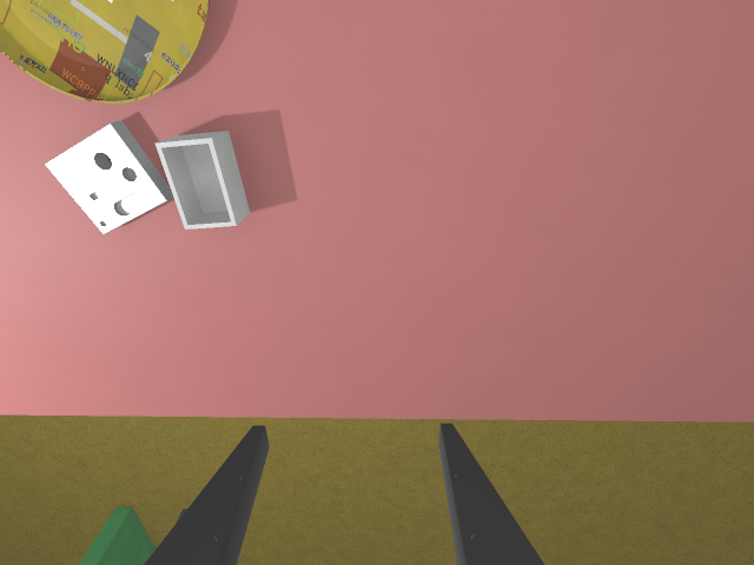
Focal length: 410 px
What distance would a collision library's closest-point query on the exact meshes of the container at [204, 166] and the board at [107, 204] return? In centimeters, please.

2.3

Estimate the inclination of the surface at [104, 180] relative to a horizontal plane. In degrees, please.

1

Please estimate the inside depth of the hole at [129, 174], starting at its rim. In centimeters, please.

0.8

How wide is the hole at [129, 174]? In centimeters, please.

1.5

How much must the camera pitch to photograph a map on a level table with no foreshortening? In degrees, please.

30

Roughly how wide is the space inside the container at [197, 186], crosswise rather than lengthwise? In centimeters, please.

4.8

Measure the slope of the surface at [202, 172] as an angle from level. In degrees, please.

0

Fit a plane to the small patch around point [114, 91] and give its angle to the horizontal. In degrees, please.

24

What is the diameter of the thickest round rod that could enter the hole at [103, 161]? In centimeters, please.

1.9

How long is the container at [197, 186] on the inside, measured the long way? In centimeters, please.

8.0

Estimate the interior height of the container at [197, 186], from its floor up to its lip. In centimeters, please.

3.7

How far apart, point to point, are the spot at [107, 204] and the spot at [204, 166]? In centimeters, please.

12.1

